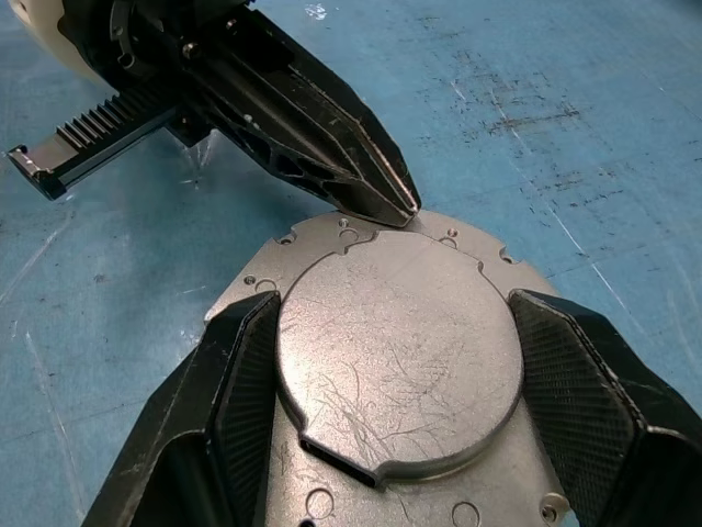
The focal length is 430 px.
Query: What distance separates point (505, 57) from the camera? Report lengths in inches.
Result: Approx. 10.2in
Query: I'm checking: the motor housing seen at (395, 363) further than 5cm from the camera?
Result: Yes
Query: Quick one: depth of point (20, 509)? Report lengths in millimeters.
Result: Approx. 112mm
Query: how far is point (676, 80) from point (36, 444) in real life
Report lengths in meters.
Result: Approx. 0.354m
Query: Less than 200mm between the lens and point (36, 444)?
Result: Yes
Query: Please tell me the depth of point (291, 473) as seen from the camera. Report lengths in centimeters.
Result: Approx. 8.0cm
